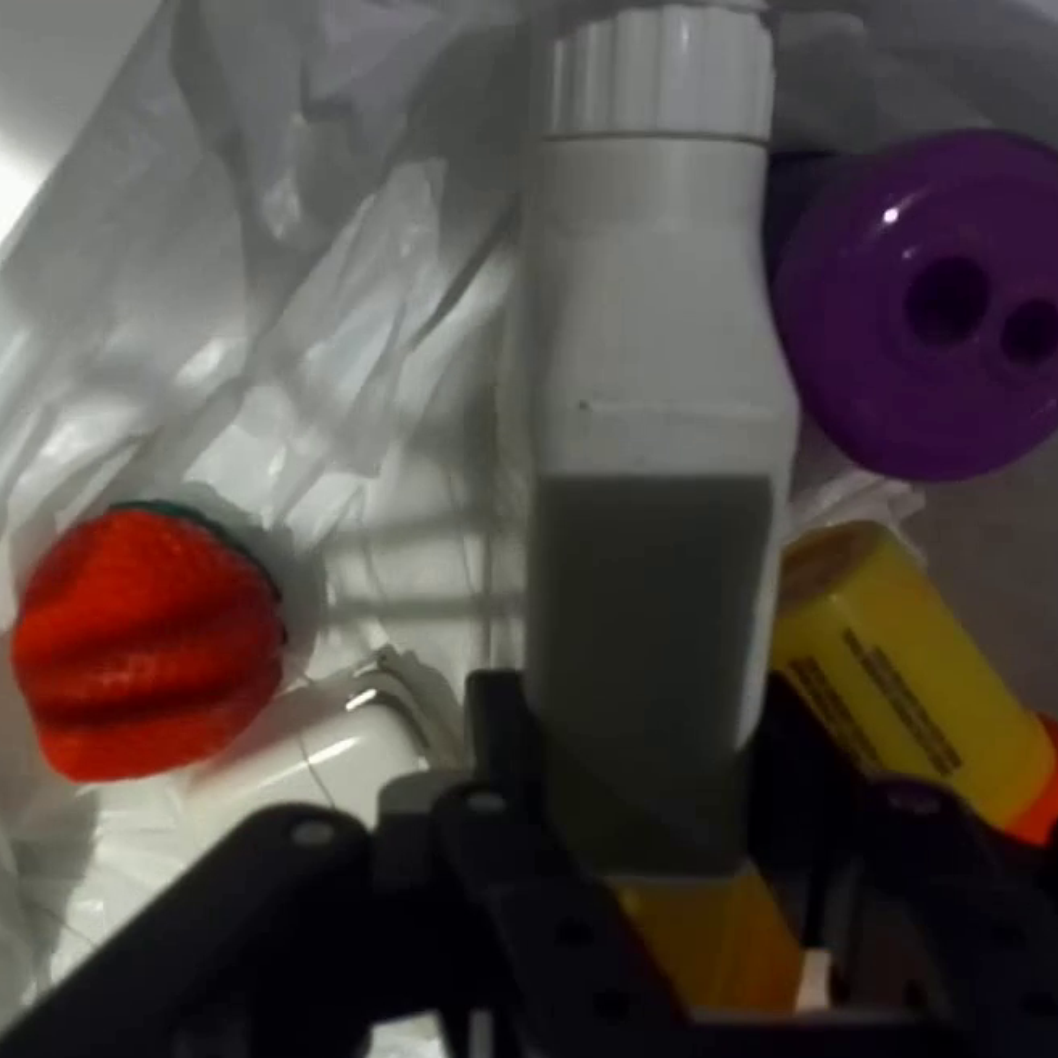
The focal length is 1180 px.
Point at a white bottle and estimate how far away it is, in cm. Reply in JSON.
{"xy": [654, 371], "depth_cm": 13.2}
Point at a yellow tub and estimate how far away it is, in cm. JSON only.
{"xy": [888, 685], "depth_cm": 18.1}
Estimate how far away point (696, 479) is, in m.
0.133
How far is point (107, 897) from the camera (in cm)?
24.3
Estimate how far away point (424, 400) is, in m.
0.200
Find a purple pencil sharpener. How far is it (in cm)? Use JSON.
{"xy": [952, 347], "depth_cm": 14.5}
